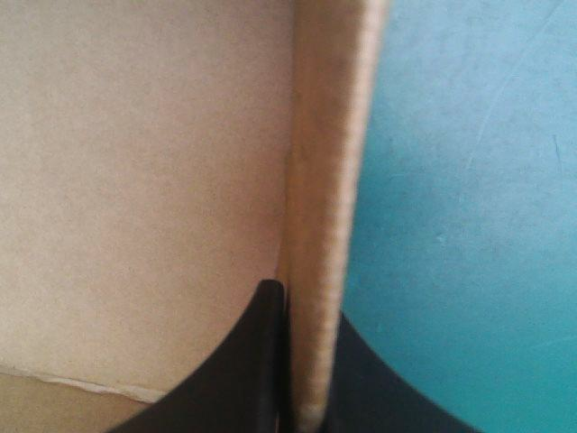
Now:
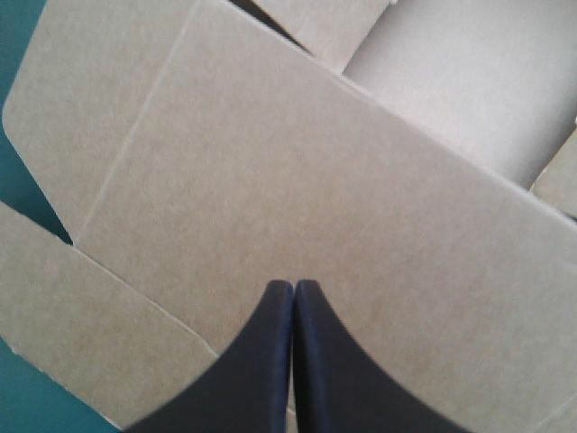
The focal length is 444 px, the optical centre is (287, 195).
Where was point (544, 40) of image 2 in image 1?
out of view
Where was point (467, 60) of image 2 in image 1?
out of view
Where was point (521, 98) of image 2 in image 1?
out of view
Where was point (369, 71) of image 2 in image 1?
out of view
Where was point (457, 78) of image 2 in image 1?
out of view
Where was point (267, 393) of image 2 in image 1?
on the gripper
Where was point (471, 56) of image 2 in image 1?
out of view
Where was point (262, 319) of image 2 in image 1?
on the gripper
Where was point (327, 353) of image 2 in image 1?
on the gripper
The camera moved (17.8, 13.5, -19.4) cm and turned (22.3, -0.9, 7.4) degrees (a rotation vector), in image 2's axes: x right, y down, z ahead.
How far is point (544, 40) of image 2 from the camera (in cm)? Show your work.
In image 1: out of view, so can't triangulate
Depth by eye ≈ 31.5 cm
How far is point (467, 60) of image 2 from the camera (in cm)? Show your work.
In image 1: out of view, so can't triangulate
Depth by eye ≈ 31.8 cm
